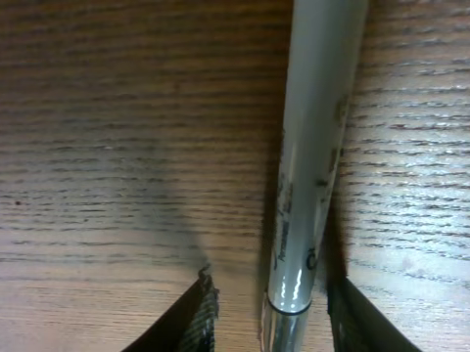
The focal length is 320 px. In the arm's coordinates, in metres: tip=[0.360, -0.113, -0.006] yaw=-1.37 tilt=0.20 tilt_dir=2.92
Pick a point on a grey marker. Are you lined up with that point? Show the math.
Grey marker: at (312, 147)
Where the gripper would land: (273, 291)
Gap right in the image ≈ 0.009 m
Gap up in the image ≈ 0.052 m
Image right, in the arm's axes = (cos(yaw), sin(yaw)) = (cos(-1.37), sin(-1.37)) = (0.199, -0.980)
Image up, in the arm's axes = (-sin(yaw), cos(yaw)) = (0.980, 0.199)
Move = gap right · image right + gap up · image up = 0.009 · (0.199, -0.980) + 0.052 · (0.980, 0.199) = (0.053, 0.002) m
New position = tip + move = (0.360, -0.113) + (0.053, 0.002) = (0.413, -0.111) m
Length of the move = √(0.053² + 0.002²) = 0.053 m
Lined up (within 0.02 m)? 0.053 ≥ 0.02, so no
